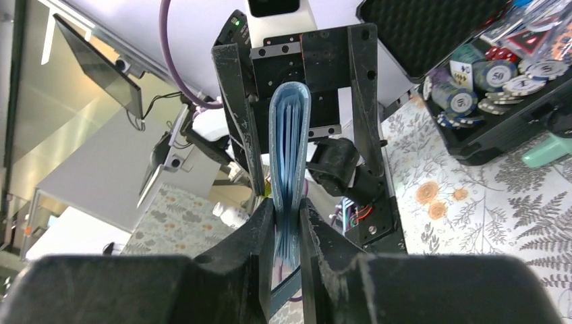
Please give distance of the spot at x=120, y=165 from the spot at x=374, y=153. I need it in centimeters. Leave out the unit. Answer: 236.4
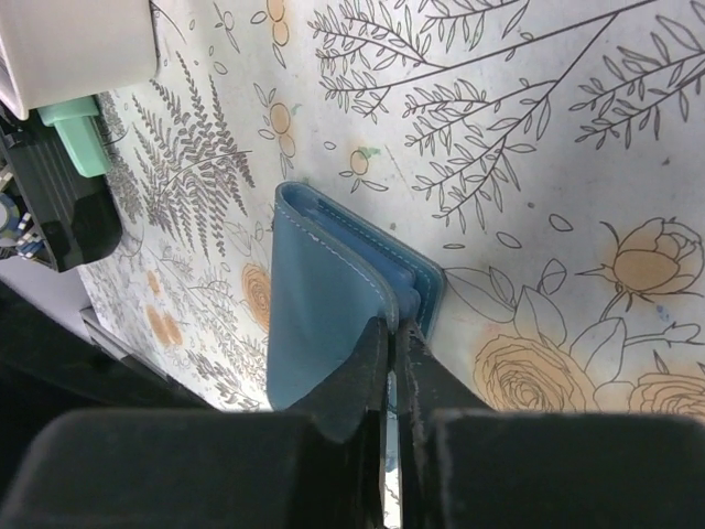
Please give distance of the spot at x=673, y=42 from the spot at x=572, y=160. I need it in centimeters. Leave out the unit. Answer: 2.9
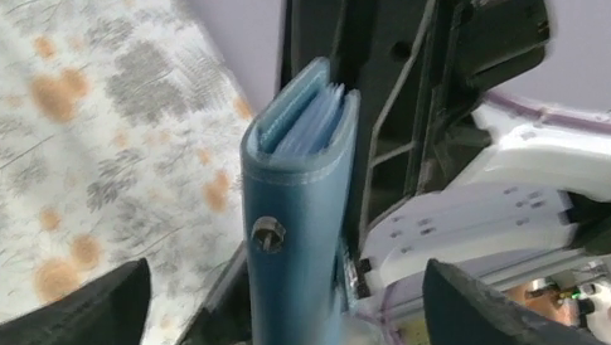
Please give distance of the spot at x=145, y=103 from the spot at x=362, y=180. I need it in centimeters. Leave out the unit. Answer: 45.6
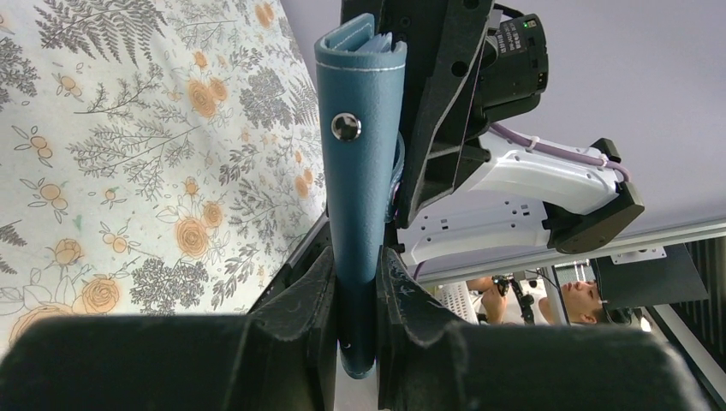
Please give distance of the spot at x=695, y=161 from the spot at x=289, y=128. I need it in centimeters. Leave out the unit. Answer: 76.5
